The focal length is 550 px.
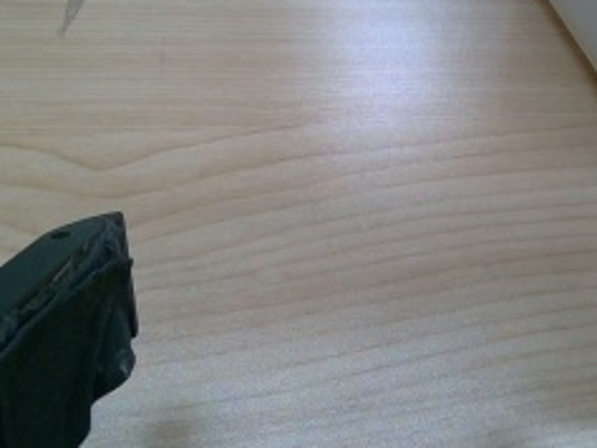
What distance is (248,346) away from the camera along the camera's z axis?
12.1 centimetres

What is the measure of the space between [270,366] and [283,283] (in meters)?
0.021

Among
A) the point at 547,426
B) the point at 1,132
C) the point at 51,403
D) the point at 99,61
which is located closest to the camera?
the point at 51,403

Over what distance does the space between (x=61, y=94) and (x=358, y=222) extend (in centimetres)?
10.1

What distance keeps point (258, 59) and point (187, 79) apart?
0.026 meters

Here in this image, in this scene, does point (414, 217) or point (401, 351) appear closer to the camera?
point (401, 351)

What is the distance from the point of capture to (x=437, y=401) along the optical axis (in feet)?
0.373

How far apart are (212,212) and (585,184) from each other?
4.28 inches

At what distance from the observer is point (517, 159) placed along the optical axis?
16.2cm

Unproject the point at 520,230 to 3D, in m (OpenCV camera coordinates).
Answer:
(0.060, 0.002, 0.144)

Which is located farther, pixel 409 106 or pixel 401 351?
pixel 409 106

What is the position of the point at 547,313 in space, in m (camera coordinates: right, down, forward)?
(0.061, 0.022, 0.128)

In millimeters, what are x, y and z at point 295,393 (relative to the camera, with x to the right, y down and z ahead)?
(0, 35, 114)

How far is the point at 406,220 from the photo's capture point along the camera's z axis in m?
0.145

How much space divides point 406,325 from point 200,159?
0.074m

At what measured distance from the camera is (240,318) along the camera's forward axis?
12.5 centimetres

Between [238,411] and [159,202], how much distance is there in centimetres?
6.0

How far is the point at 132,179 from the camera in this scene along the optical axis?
0.493 feet

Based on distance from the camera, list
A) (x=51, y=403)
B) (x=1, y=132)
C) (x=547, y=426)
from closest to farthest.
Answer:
(x=51, y=403), (x=547, y=426), (x=1, y=132)

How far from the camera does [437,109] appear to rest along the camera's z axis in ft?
0.576

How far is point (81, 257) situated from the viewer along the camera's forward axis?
0.246ft

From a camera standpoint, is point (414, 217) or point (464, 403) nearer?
point (464, 403)

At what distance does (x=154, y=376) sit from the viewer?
11.6 centimetres
